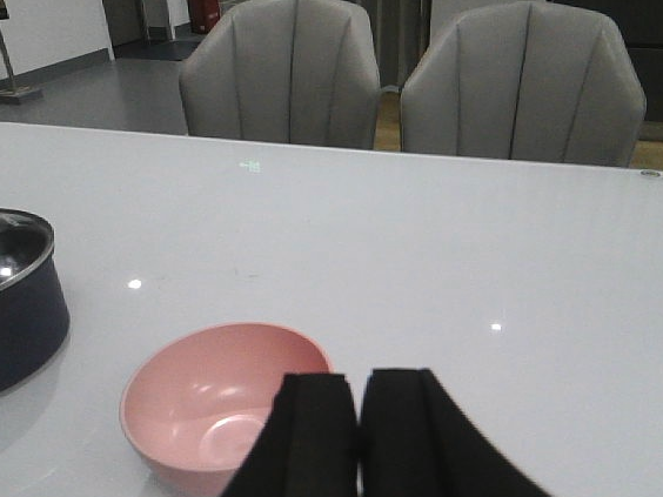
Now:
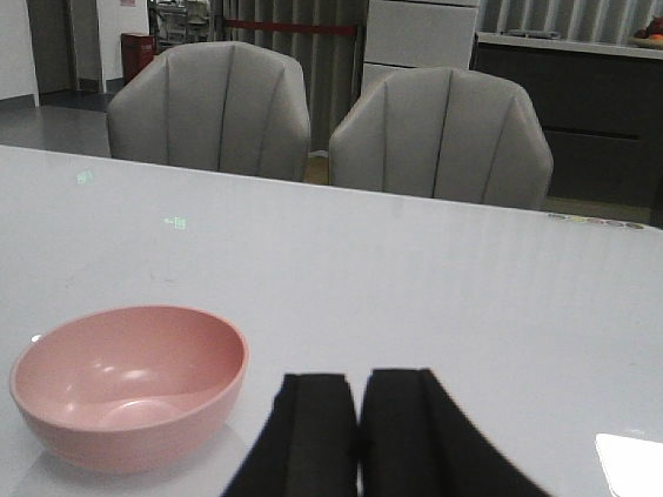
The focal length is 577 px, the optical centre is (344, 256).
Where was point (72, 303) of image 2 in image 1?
[165, 306]
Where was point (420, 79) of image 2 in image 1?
[495, 19]
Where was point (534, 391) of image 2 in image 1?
[624, 395]
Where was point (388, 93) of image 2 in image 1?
[461, 36]
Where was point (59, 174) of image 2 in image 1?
[141, 159]
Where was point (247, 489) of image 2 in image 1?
on the gripper
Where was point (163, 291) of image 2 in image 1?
[247, 289]
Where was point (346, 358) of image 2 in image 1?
[427, 361]
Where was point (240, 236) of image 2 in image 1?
[316, 221]
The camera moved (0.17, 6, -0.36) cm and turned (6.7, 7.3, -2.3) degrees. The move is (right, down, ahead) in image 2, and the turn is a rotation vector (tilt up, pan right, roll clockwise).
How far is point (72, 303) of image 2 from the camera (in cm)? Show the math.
Match in image 1: (165, 306)
Lens distortion: small
With the camera's turn undone = (165, 306) rotated by (-6.7, -7.3, 2.3) degrees = (73, 370)
Parallax in y = 370 - 303 = 67 px
Pixels from centre = 370 - 256 = 114 px
Depth = (focal length * move down - pixels from centre * move ahead) / parallax = (577 * 6 - 114 * (-0.36)) / 67 = (3462 - (-41.04)) / 67 = 3503.04 / 67 = 52.3 cm
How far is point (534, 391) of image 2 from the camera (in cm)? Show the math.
Match in image 1: (624, 395)
Lens distortion: small
With the camera's turn undone = (624, 395) rotated by (-6.7, -7.3, 2.3) degrees = (539, 469)
Parallax in y = 469 - 391 = 78 px
Pixels from centre = 469 - 256 = 213 px
Depth = (focal length * move down - pixels from centre * move ahead) / parallax = (577 * 6 - 213 * (-0.36)) / 78 = (3462 - (-76.68)) / 78 = 3538.68 / 78 = 45.4 cm
